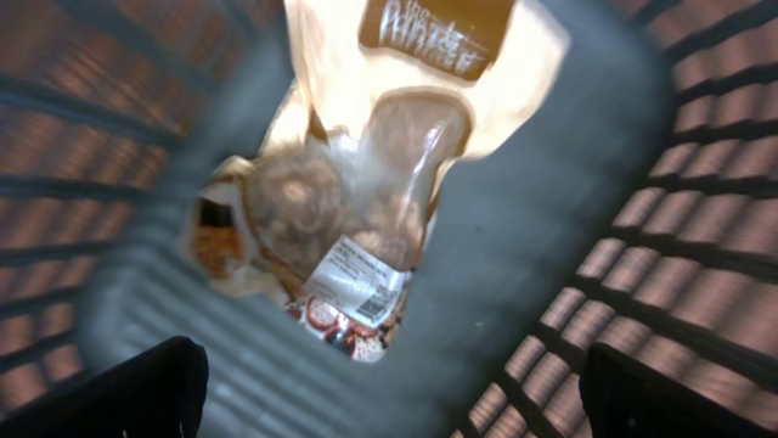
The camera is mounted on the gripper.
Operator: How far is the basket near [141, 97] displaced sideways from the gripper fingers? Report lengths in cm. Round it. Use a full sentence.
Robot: The left/right gap between the gripper fingers and the basket measures 11cm to the left.
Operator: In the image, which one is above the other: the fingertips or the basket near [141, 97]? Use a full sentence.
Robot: The basket near [141, 97] appears above the fingertips in the image.
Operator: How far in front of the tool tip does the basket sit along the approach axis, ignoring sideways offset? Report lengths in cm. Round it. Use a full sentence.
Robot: Ignoring sideways offset, the basket is ahead of the fingertips along the gripper's pointing direction by 11cm.
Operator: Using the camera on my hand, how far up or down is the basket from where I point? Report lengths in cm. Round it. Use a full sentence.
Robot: From the hand camera's perspective, the basket is offset from the gripper centerline by 4cm up.
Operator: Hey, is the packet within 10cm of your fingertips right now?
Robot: Nope.
